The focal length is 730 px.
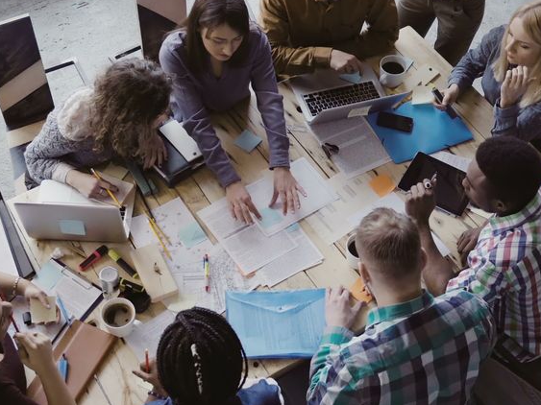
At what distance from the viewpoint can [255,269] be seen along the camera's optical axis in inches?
95.4

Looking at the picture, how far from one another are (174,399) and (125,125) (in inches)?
40.0

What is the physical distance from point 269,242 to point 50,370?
845 millimetres

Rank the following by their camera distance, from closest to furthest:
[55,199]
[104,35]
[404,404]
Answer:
1. [404,404]
2. [55,199]
3. [104,35]

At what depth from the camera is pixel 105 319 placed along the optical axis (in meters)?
2.24

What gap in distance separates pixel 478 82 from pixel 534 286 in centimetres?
208

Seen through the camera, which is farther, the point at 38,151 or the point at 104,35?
the point at 104,35

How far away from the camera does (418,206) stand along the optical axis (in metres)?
2.41

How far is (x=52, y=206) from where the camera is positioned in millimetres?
2310

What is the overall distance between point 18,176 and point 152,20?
0.87 metres

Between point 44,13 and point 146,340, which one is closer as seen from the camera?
point 146,340

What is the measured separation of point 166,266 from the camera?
240 cm

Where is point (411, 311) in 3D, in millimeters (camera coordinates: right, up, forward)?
(384, -296, 1984)

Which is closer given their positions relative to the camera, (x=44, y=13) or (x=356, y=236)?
(x=356, y=236)

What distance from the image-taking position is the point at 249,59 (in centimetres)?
272

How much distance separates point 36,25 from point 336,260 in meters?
2.79

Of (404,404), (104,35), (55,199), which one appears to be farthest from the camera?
(104,35)

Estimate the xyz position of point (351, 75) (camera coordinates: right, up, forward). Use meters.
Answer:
(0.33, 0.52, 2.95)

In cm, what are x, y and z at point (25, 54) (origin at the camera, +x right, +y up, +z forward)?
(-95, 58, 283)

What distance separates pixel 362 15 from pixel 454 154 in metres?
0.76

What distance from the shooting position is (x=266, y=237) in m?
2.51

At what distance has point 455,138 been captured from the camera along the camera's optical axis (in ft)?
9.17

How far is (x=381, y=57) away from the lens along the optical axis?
10.1 feet
